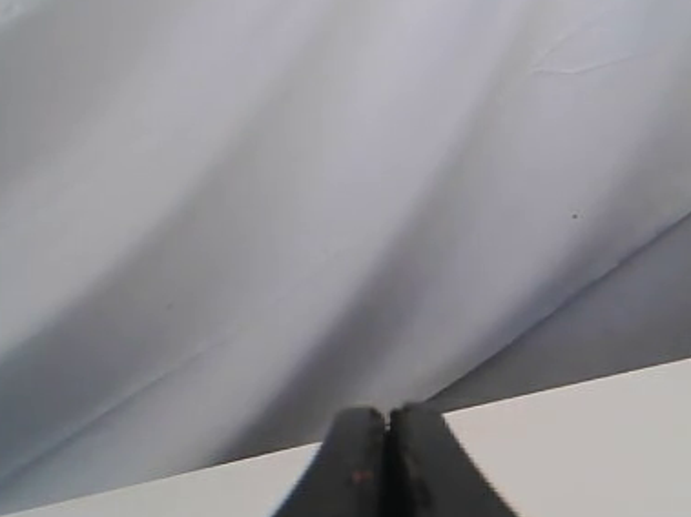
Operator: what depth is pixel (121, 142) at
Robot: 26.3 inches
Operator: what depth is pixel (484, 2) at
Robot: 25.2 inches
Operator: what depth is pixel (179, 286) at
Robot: 28.0 inches
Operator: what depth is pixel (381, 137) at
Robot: 26.5 inches
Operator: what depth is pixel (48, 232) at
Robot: 27.1 inches
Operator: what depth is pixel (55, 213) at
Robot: 26.9 inches
